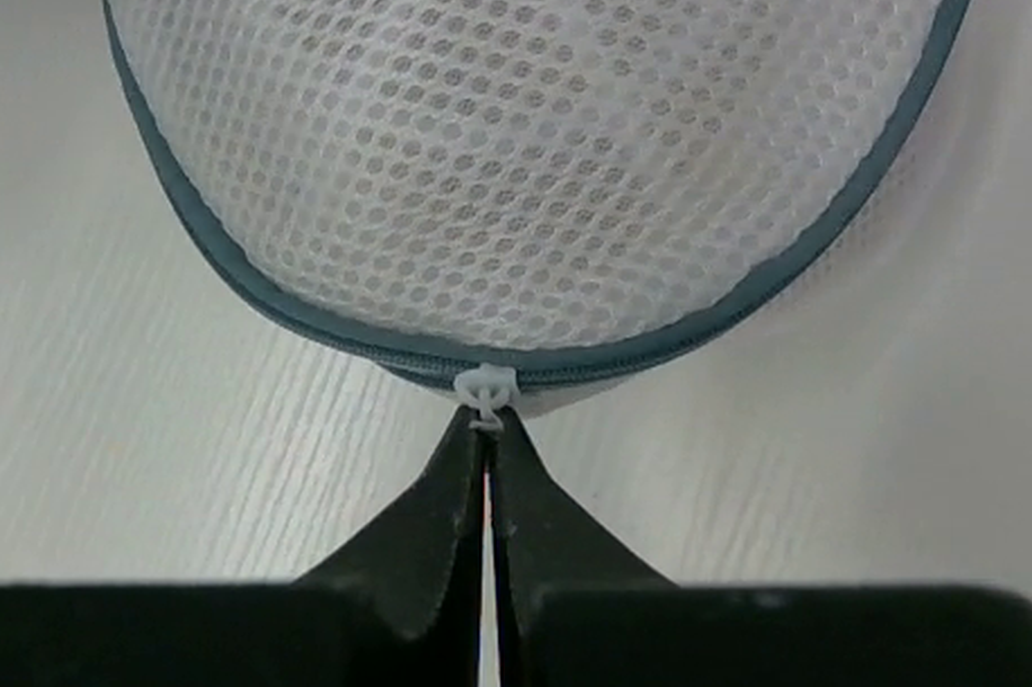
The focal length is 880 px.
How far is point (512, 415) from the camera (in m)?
0.14
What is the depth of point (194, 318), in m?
0.28
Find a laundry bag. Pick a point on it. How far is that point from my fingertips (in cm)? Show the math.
Where the fingertips would meet: at (484, 427), depth ~ 14.9 cm
Laundry bag: at (546, 57), depth ~ 13.2 cm
Ahead = object depth - fingertip depth = 13.2 - 14.9 = -1.7 cm
Right of the fingertips ~ 0.9 cm
Down from the fingertips ~ -5.8 cm
Straight-line distance = sqrt(ahead**2 + right**2 + down**2) = sqrt((-1.7)**2 + 0.9**2 + (-5.8)**2) = 6.1 cm
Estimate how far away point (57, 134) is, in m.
0.29
